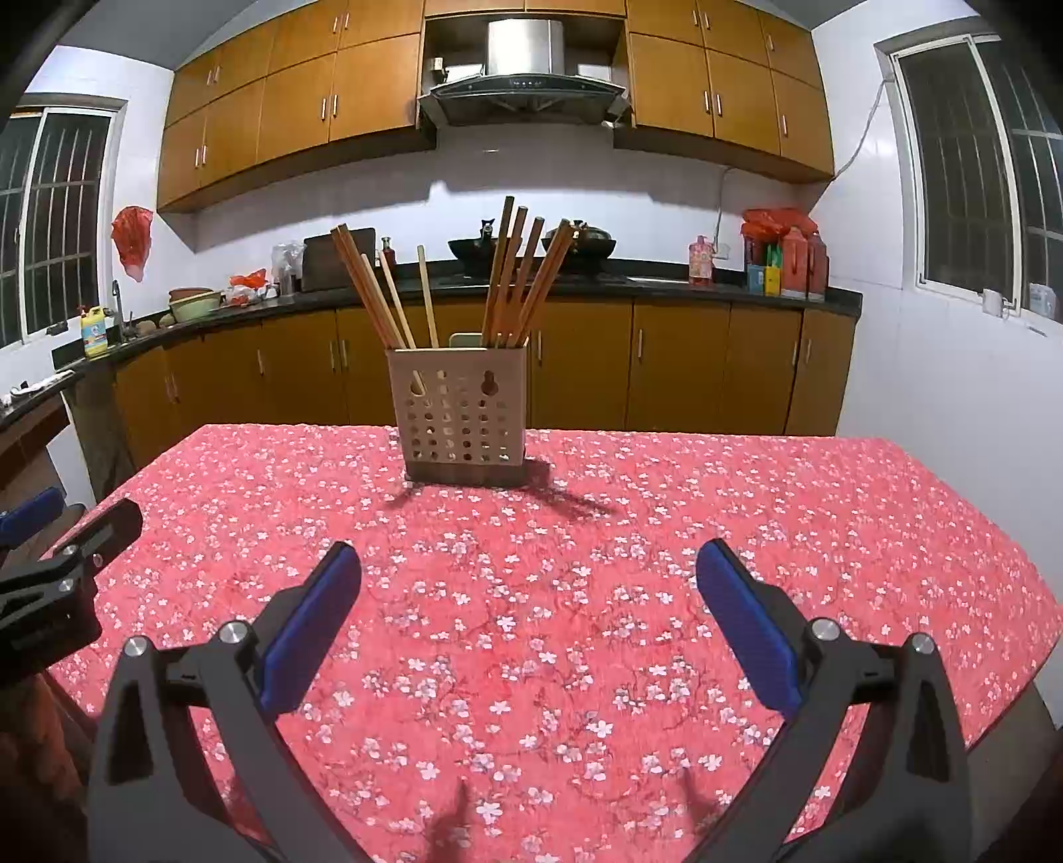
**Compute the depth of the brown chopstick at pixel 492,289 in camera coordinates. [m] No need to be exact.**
0.32 metres

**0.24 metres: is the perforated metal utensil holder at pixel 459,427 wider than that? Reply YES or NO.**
NO

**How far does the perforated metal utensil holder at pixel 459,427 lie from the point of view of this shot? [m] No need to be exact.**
0.40 metres

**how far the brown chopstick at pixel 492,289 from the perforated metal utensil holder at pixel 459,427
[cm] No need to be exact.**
14 centimetres

